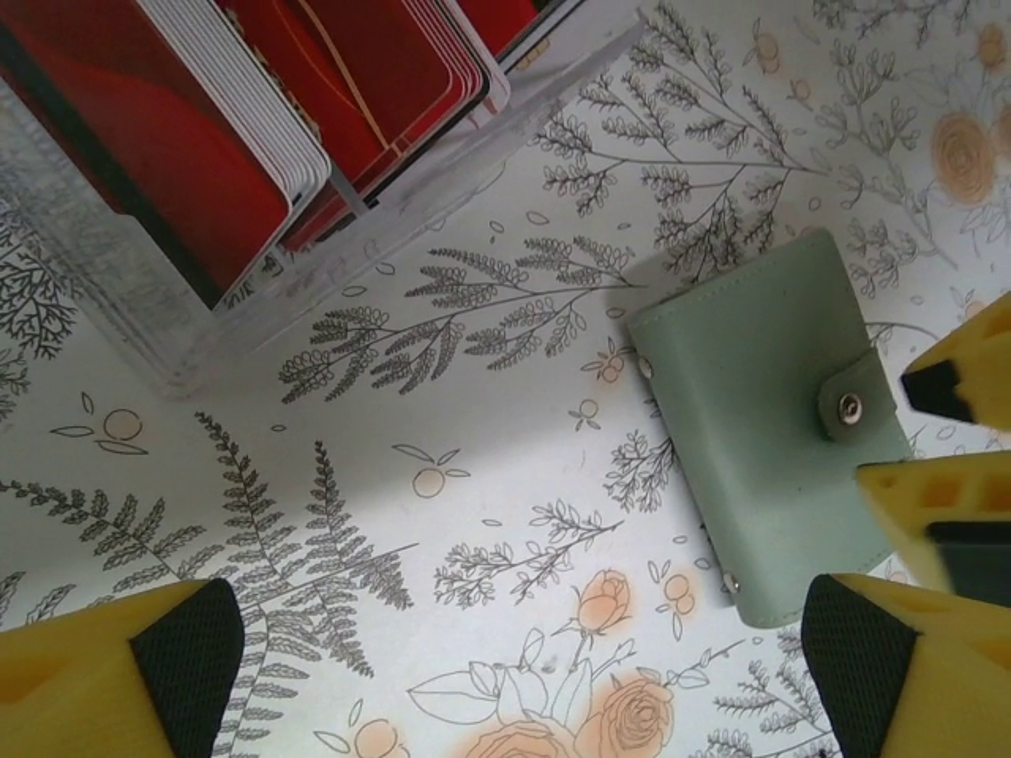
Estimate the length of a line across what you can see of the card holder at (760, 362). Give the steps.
Physical size ≈ 7.1 cm
Edge pixels: (685, 473), (889, 393)
Size in the image = √((889 − 685)² + (473 − 393)²) = 219 px
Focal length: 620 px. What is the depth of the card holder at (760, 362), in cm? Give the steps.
Distance = focal length × physical size / size in the image = 620 × 7.1 / 219 = 20.1 cm
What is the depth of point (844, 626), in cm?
8.2
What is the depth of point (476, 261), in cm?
17.3
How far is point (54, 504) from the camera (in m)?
0.134
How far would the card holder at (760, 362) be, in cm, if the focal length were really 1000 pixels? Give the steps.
Distance = focal length × physical size / size in the image = 1000 × 7.1 / 219 = 32.4 cm
